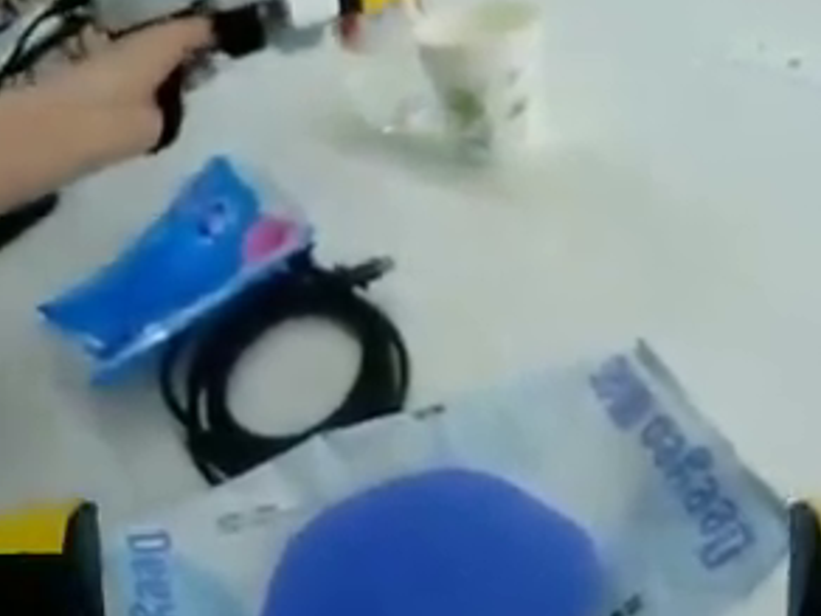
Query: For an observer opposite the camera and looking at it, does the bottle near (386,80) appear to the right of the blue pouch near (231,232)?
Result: no
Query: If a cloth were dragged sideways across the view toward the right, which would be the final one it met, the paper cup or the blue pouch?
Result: the paper cup
